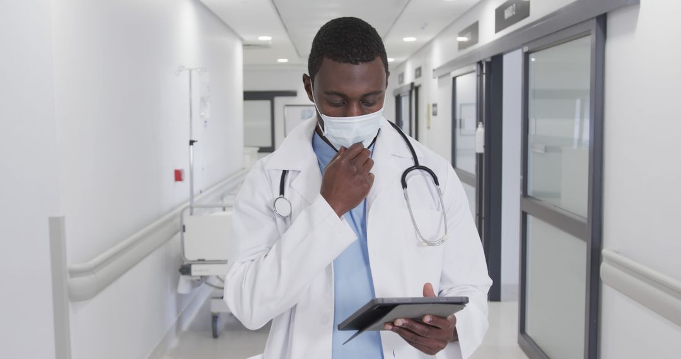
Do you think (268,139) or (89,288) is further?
(268,139)

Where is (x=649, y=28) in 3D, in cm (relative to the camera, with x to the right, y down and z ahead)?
(128, -63, 254)

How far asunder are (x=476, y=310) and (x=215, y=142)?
5.20 m

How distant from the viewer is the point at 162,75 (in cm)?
430

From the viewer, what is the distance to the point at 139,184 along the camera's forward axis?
3740 millimetres

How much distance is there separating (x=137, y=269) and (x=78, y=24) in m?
1.50

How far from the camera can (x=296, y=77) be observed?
45.1 ft

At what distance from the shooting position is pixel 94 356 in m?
3.00

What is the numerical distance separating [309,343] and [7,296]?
1752 millimetres

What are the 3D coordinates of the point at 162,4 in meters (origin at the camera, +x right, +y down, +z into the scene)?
(-1.25, -1.23, 4.32)

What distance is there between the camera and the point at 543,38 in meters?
3.70

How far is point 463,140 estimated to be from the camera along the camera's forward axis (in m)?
6.77

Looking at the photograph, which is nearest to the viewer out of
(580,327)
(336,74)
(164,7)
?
(336,74)

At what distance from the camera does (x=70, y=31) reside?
2748 mm

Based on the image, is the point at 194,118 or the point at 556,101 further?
the point at 194,118

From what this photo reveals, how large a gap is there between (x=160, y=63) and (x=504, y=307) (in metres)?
3.49

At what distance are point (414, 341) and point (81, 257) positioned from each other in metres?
2.13

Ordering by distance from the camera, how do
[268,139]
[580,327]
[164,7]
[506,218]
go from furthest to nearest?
[268,139]
[506,218]
[164,7]
[580,327]

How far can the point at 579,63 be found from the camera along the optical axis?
10.9 ft

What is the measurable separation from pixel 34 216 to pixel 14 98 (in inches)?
19.4

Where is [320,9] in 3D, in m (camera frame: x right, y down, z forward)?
(-0.21, -1.74, 6.28)

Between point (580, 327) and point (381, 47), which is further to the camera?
point (580, 327)

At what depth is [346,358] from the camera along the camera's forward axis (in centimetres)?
130
